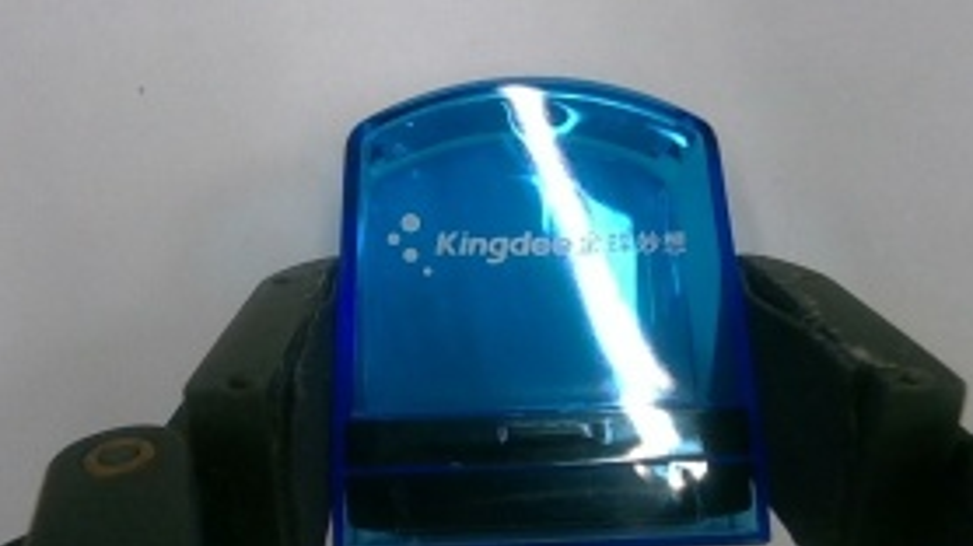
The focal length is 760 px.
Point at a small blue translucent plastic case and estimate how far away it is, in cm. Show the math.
Position in the image: (547, 428)
Edges: (337, 324), (739, 307)
Apparent size = √((739 - 337)² + (324 - 307)²) = 402 px
True size ≈ 4.7 cm
Depth = focal length · true size / apparent size = 760 · 4.7 / 402 = 8.9 cm
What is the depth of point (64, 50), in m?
0.112
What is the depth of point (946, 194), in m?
0.117
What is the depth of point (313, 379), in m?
0.080
